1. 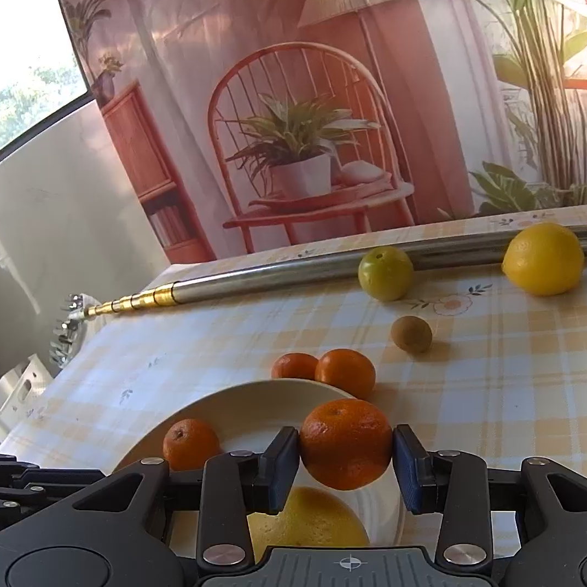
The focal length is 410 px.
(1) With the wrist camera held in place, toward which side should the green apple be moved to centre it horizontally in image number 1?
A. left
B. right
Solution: A
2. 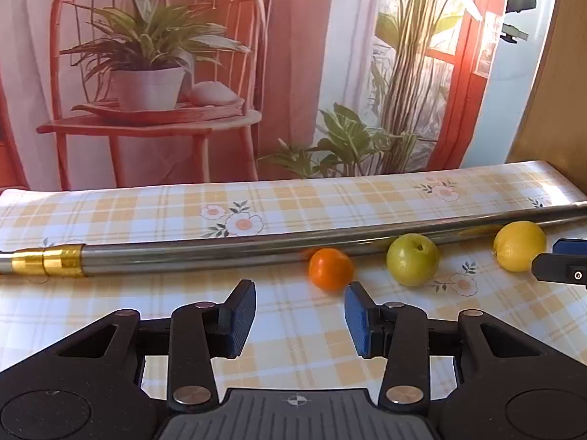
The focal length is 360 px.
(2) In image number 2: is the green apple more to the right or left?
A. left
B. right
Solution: B
